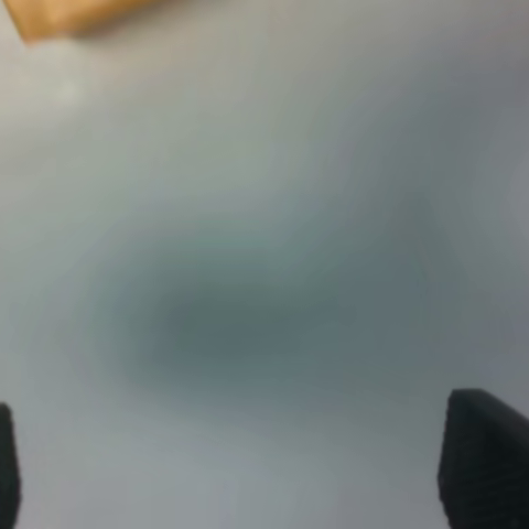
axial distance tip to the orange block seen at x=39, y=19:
2.9 inches.
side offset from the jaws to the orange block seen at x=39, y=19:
1.5 inches to the left.
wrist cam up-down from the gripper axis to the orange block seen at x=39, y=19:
2.6 inches up.
